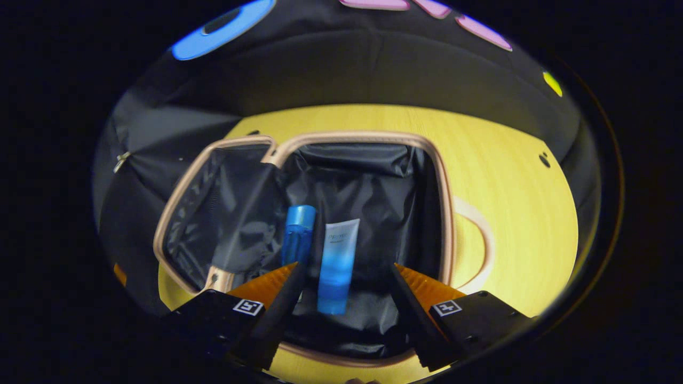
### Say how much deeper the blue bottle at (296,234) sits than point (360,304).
48 mm

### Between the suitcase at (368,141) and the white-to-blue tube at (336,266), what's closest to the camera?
the white-to-blue tube

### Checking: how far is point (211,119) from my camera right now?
369 mm

